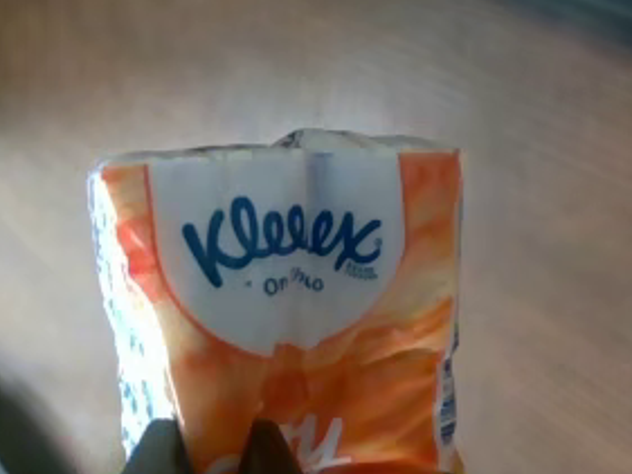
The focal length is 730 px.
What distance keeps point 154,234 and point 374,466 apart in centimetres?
4.2

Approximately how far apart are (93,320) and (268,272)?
24.4 centimetres

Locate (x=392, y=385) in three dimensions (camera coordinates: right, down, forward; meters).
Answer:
(0.009, 0.019, 0.098)

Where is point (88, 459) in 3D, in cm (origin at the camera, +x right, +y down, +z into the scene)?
(-11.4, 11.2, 36.1)

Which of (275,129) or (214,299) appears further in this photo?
(275,129)

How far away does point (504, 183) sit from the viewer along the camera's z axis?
6.35 inches

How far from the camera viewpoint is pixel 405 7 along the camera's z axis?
164 millimetres

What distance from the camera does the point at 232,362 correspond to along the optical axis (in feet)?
0.289

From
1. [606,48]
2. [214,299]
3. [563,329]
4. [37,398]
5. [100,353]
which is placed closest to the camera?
[214,299]

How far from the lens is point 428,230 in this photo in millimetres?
98

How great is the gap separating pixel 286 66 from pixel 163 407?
12.3 centimetres

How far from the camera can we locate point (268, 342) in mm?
90

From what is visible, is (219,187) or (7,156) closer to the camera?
(219,187)

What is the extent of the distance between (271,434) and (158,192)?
1.24 inches

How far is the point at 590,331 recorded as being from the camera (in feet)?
0.522

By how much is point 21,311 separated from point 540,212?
0.970ft

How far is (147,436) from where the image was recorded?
0.279 feet

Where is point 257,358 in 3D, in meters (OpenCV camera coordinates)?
(-0.007, 0.015, 0.089)

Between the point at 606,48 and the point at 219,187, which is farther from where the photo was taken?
the point at 606,48

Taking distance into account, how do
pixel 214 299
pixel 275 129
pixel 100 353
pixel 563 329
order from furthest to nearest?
pixel 100 353 > pixel 275 129 > pixel 563 329 > pixel 214 299

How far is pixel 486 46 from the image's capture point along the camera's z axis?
6.07 inches

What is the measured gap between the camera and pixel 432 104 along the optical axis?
0.548ft

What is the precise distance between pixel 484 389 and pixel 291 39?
0.099 m
